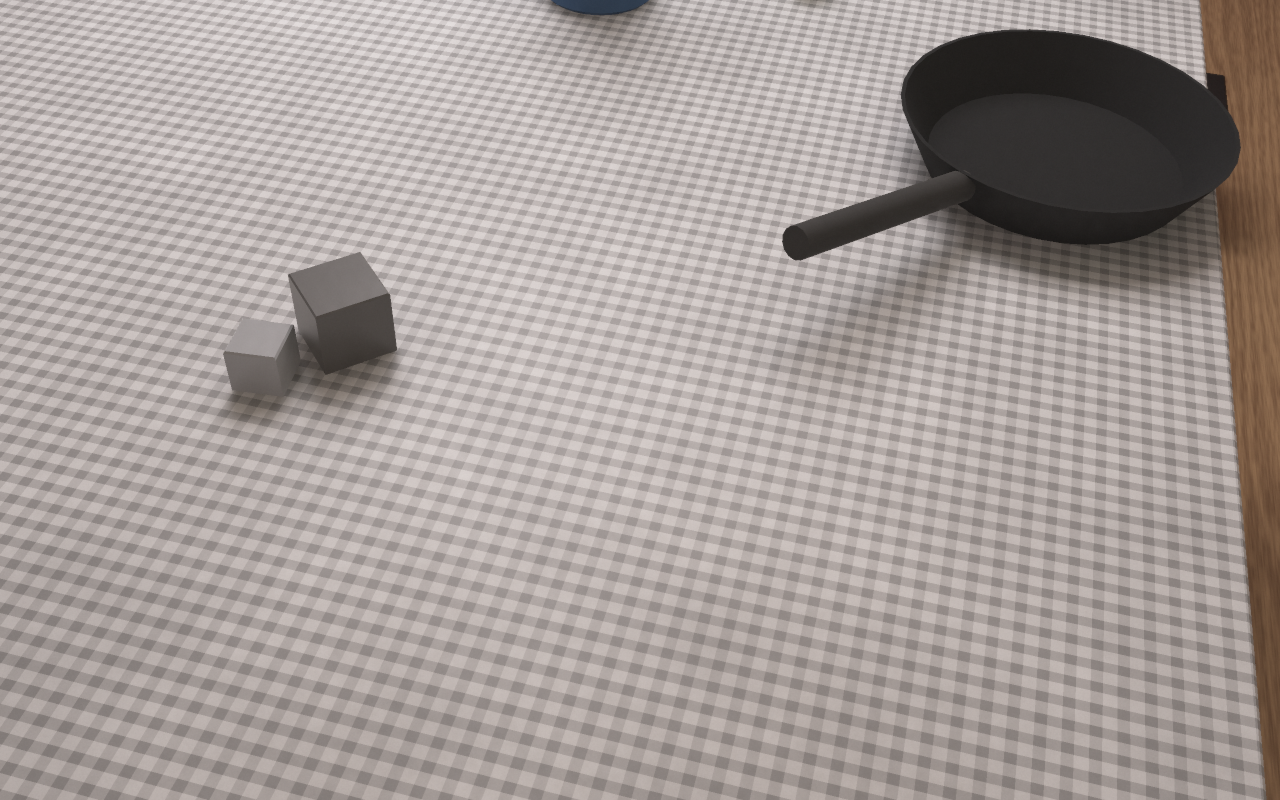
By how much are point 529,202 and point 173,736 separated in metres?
0.453

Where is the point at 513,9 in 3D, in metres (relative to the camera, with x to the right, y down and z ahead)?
(-0.107, -0.331, 1.141)

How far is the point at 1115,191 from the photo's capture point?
0.971 metres

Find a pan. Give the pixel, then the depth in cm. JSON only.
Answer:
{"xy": [1047, 142], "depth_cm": 101.4}

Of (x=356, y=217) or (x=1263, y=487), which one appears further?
(x=1263, y=487)

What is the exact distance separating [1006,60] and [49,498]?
76.1cm

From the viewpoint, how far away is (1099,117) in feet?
3.418

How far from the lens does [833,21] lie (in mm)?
1144

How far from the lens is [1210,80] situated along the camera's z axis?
2.028m

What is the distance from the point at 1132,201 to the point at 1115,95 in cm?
12.7

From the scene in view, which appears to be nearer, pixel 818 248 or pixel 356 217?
pixel 818 248

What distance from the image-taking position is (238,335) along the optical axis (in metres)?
0.789

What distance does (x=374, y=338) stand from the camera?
2.670 feet

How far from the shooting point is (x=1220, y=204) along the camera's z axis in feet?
7.114

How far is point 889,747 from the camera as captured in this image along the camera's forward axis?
2.109 feet

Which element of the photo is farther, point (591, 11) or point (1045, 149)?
point (591, 11)

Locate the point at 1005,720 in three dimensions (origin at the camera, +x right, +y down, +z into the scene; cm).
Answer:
(17.8, 15.6, 65.6)

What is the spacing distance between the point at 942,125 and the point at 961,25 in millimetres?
168
